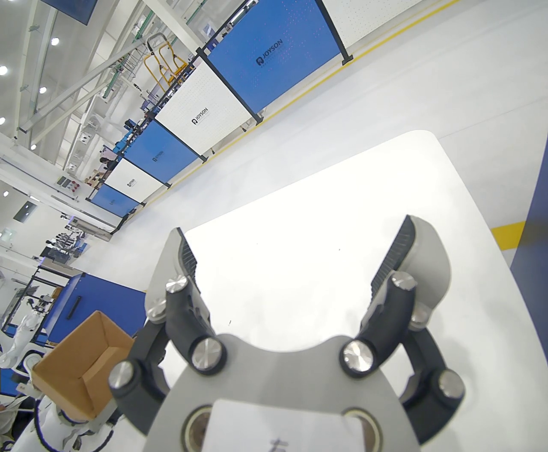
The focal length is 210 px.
Which is the closer of the two, pixel <68, 132> or pixel <273, 46>?
pixel <273, 46>

Which is the closer of the two, pixel <267, 41> or pixel <441, 316>?
pixel <441, 316>

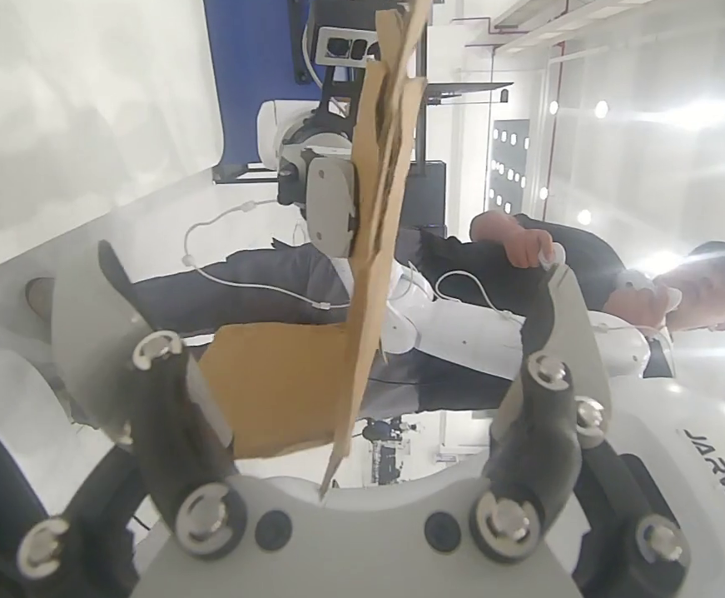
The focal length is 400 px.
Which is the closer of the two, pixel <544, 7> or pixel <117, 539>?
pixel <117, 539>

Which is the closer of the two, pixel <216, 467> or pixel <566, 314>?
pixel <216, 467>

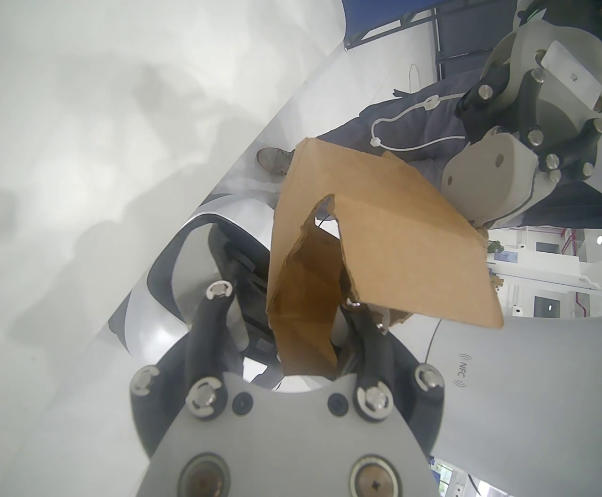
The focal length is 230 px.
Which is the closer of the two, pixel <348, 198> or pixel <429, 34>?
pixel <348, 198>

Which is the closer of the two, pixel <301, 40> or pixel <331, 124>?
pixel <301, 40>

